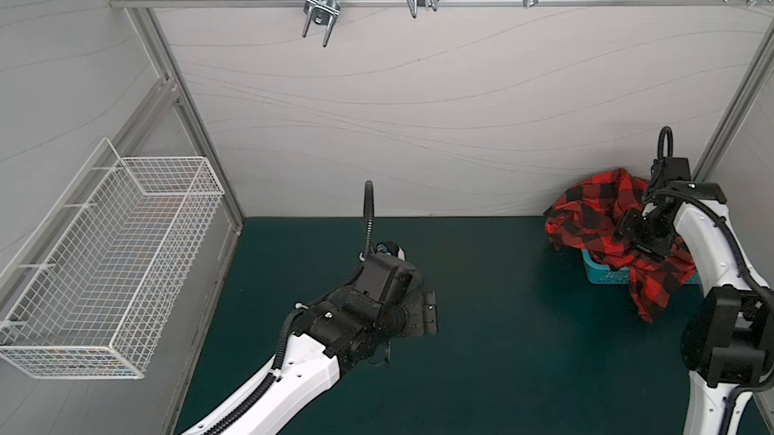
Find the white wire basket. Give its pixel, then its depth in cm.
(74, 294), 67.4 cm
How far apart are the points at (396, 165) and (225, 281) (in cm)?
50.7
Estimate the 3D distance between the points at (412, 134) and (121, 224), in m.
0.604
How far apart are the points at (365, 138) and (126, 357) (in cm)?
69.0
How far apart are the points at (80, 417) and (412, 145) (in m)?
0.801
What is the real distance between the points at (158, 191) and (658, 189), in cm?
86.1
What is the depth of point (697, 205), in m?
0.689
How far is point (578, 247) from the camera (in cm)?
102.0
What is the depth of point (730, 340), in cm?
59.7
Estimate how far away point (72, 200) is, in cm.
70.8
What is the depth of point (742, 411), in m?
0.618
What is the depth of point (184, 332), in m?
1.057
